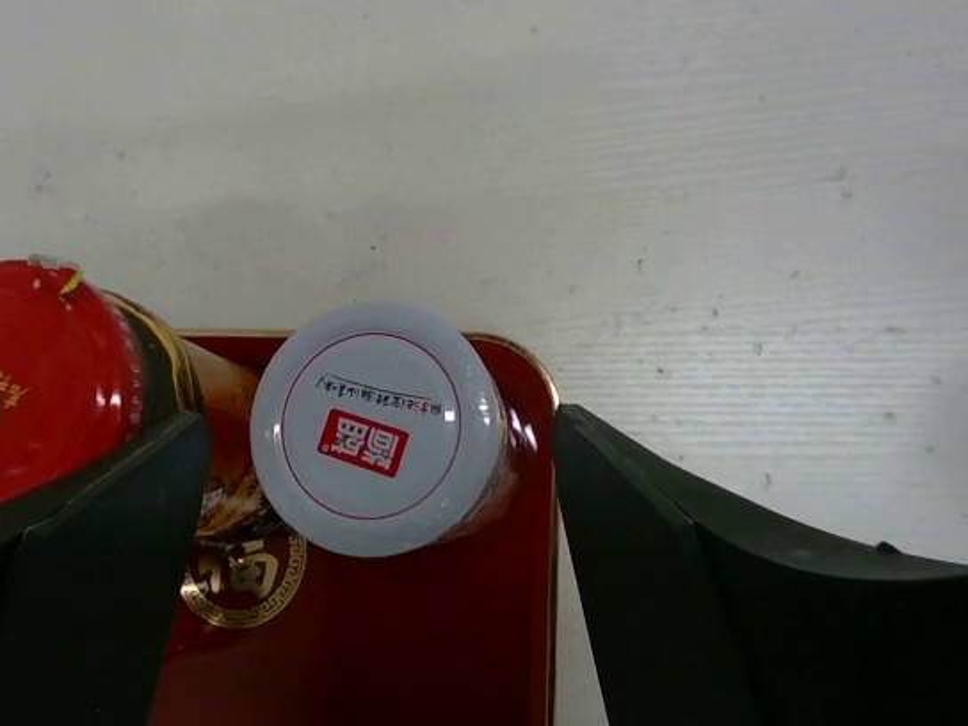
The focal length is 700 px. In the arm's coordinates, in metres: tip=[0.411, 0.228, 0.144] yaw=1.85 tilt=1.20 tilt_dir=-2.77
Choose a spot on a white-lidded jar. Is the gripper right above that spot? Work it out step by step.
White-lidded jar: at (381, 429)
Spot straight below the gripper: (397, 436)
Error right in the picture ≈ -0.004 m
Error up in the picture ≈ 0.001 m
Picture right, in the arm's axes = (cos(yaw), sin(yaw)) = (cos(1.85), sin(1.85)) = (-0.276, 0.961)
Picture up, in the arm's axes = (-sin(yaw), cos(yaw)) = (-0.961, -0.276)
Move = error right · picture right + error up · picture up = -0.004 · (-0.276, 0.961) + 0.001 · (-0.961, -0.276) = (0.000, -0.004) m
New position = tip + move = (0.411, 0.228) + (0.000, -0.004) = (0.411, 0.224) m
Distance to move = √(0.000² + (-0.004)²) = 0.004 m
Lined up (within 0.02 m)? 0.004 < 0.02, so yes
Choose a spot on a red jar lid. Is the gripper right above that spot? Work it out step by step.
Red jar lid: at (4, 385)
Spot straight below the gripper: (397, 436)
Error right in the picture ≈ -0.073 m
Error up in the picture ≈ 0.007 m
Picture right, in the arm's axes = (cos(yaw), sin(yaw)) = (cos(1.85), sin(1.85)) = (-0.276, 0.961)
Picture up, in the arm's axes = (-sin(yaw), cos(yaw)) = (-0.961, -0.276)
Move = error right · picture right + error up · picture up = -0.073 · (-0.276, 0.961) + 0.007 · (-0.961, -0.276) = (0.013, -0.072) m
New position = tip + move = (0.411, 0.228) + (0.013, -0.072) = (0.424, 0.156) m
Distance to move = √(0.013² + (-0.072)²) = 0.073 m
Lined up (within 0.02 m)? 0.073 ≥ 0.02, so no
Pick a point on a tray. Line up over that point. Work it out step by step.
Tray: at (305, 648)
Spot straight below the gripper: (397, 436)
Error right in the picture ≈ -0.060 m
Error up in the picture ≈ -0.058 m
Picture right, in the arm's axes = (cos(yaw), sin(yaw)) = (cos(1.85), sin(1.85)) = (-0.276, 0.961)
Picture up, in the arm's axes = (-sin(yaw), cos(yaw)) = (-0.961, -0.276)
Move = error right · picture right + error up · picture up = -0.060 · (-0.276, 0.961) + (-0.058) · (-0.961, -0.276) = (0.072, -0.042) m
New position = tip + move = (0.411, 0.228) + (0.072, -0.042) = (0.483, 0.186) m
Distance to move = √(0.072² + (-0.042)²) = 0.083 m
Lined up to begin with (within 0.02 m)? 0.083 ≥ 0.02, so no
